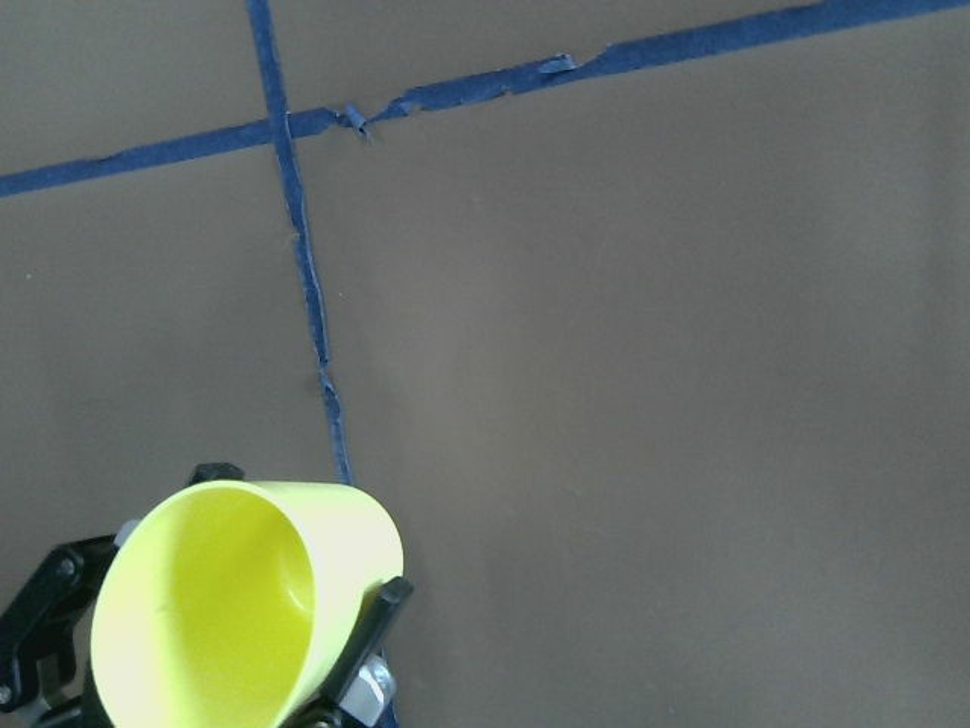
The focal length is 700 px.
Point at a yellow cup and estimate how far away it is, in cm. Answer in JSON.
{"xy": [237, 590], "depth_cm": 24.1}
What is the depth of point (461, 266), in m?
0.288
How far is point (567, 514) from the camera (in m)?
0.299
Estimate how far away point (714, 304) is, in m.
0.261
